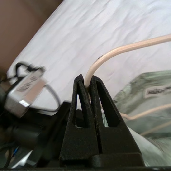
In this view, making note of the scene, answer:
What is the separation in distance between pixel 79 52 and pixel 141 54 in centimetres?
24.5

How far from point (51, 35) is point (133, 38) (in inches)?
15.94

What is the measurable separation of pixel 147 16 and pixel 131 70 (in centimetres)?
22.2

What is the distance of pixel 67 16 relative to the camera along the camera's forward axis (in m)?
0.758

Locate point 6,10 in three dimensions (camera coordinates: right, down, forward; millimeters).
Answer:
(-723, -681, 1345)

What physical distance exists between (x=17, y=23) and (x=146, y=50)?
1373 mm

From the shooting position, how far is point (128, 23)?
596mm

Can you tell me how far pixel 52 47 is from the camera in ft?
2.374

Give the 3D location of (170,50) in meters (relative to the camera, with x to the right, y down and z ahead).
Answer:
(0.266, -0.109, 0.495)

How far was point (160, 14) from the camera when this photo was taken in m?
0.556

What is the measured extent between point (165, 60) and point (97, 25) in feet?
1.030

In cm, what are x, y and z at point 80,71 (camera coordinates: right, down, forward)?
(-2.2, -5.8, 60.9)

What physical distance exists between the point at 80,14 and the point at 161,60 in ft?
1.427

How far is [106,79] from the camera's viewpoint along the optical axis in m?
0.546

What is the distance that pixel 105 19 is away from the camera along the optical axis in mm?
652

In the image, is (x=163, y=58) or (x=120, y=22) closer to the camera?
(x=163, y=58)

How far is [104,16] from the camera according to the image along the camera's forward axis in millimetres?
660

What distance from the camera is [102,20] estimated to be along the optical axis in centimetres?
65.7

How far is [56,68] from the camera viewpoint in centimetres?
66.7
